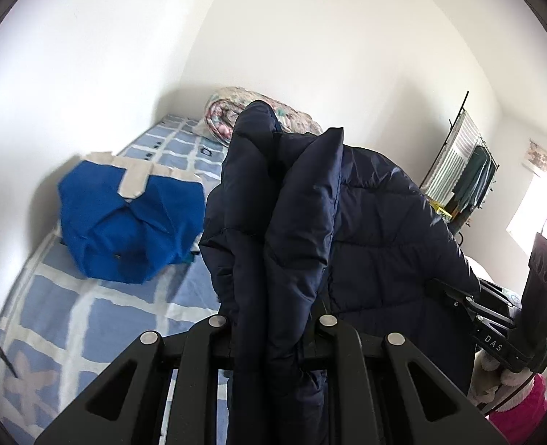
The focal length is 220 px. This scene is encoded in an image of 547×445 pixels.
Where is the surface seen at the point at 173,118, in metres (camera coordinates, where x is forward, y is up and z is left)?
(1.211, 0.659, 0.632)

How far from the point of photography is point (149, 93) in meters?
0.827

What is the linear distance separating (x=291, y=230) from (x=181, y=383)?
0.061m

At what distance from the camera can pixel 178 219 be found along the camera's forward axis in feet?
1.119

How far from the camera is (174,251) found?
343 mm

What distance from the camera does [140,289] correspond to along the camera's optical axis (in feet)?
0.989

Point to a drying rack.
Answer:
[462, 165]

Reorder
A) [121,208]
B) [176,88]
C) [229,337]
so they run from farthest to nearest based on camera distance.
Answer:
1. [176,88]
2. [121,208]
3. [229,337]

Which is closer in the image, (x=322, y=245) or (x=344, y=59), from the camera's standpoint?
(x=322, y=245)

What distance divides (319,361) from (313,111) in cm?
178.9

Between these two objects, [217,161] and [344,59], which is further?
[344,59]

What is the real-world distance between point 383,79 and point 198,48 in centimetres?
148.3

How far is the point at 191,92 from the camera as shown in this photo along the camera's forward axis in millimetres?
1302

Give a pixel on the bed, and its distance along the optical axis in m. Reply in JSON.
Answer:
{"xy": [88, 318], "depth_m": 0.214}

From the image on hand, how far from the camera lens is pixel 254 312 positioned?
0.072 m

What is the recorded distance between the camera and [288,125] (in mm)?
1110

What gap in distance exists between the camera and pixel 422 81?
1439mm

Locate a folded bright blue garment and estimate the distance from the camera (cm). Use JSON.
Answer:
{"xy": [128, 224], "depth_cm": 29.8}

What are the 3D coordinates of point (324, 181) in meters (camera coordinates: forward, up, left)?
(0.081, 0.015, -0.019)

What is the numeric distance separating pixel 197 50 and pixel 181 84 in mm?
270

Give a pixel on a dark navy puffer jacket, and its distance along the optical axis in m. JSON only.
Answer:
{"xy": [372, 224], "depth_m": 0.164}
